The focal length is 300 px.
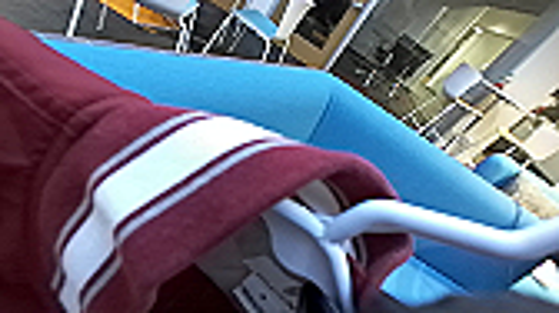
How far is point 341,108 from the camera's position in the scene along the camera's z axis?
90.2 cm

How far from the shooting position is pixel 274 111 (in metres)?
0.703

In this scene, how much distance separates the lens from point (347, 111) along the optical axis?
903mm

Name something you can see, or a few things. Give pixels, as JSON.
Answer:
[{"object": "sofa", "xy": [314, 101]}]
